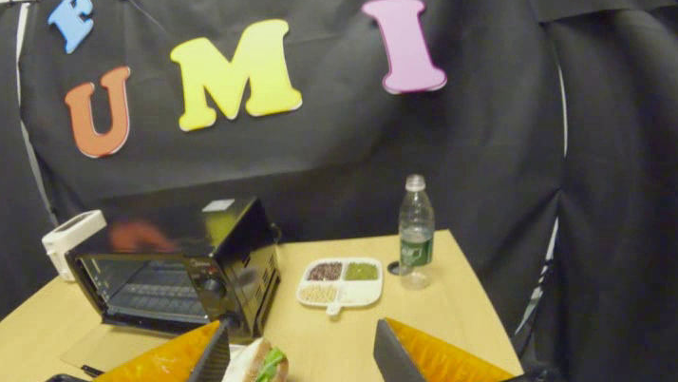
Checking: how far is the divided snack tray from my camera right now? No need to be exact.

Close to 59 cm.

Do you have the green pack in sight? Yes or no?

No

